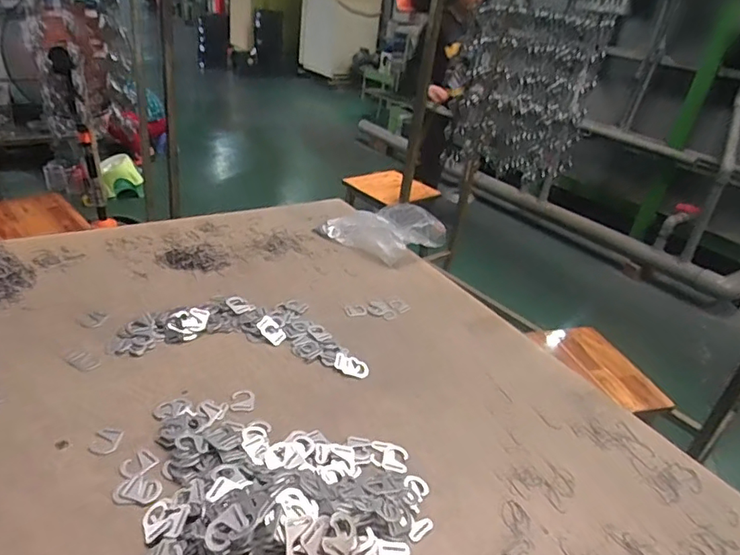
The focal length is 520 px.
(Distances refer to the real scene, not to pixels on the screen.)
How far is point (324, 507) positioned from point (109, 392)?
0.408m

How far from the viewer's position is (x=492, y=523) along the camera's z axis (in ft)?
2.197

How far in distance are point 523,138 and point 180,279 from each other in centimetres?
119.0

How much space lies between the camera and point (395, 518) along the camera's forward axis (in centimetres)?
60.3

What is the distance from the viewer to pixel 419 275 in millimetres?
1211

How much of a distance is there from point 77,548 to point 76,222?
1.260 metres

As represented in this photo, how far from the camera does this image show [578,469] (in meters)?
0.751

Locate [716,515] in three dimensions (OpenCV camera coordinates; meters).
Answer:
(0.467, 0.320, 0.719)

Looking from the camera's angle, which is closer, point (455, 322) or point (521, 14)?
point (455, 322)

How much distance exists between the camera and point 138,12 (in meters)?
1.764

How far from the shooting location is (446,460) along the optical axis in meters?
0.749

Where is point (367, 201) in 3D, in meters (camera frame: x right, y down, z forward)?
(-0.011, -0.309, 2.137)

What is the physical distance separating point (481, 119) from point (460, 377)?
4.085ft

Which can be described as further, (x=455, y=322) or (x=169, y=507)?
(x=455, y=322)

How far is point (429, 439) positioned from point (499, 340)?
29.0 centimetres

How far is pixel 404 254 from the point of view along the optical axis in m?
1.251

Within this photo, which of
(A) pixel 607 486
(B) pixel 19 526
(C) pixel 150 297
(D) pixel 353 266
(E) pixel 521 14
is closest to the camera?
(B) pixel 19 526

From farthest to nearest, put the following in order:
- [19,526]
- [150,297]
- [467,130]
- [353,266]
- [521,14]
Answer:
[467,130] → [521,14] → [353,266] → [150,297] → [19,526]

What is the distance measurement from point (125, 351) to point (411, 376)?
475 millimetres

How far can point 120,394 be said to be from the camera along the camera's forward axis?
769 millimetres

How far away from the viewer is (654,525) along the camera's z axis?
27.32 inches

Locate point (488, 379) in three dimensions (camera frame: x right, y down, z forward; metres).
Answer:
(0.201, 0.174, 0.898)

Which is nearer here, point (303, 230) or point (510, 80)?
point (303, 230)
